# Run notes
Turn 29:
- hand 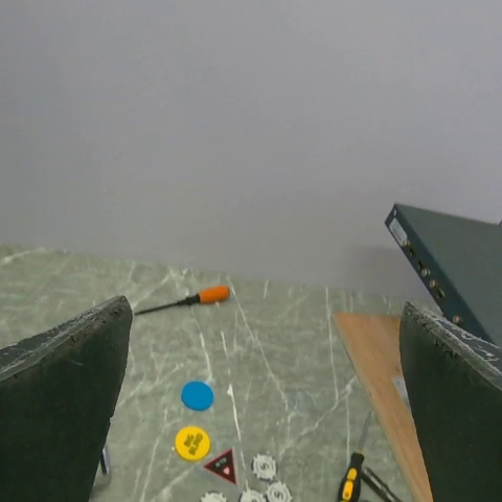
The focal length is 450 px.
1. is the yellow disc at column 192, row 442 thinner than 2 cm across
No
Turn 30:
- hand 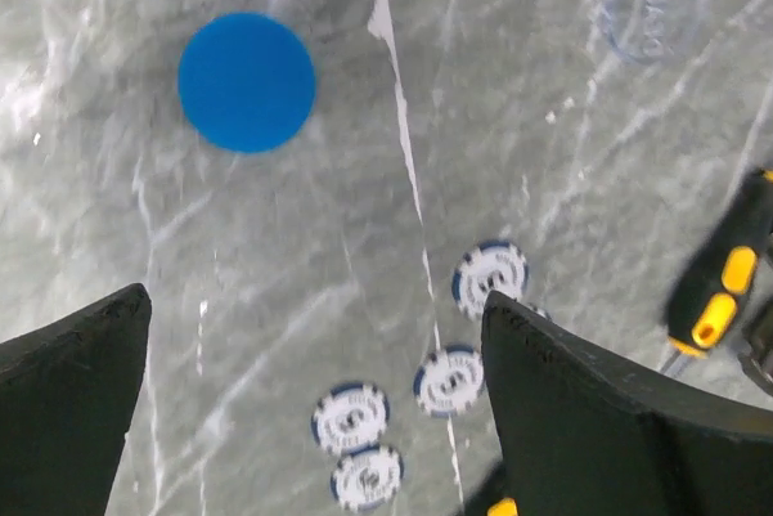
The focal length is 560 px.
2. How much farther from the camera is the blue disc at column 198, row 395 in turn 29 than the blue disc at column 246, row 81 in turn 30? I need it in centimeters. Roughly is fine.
50 cm
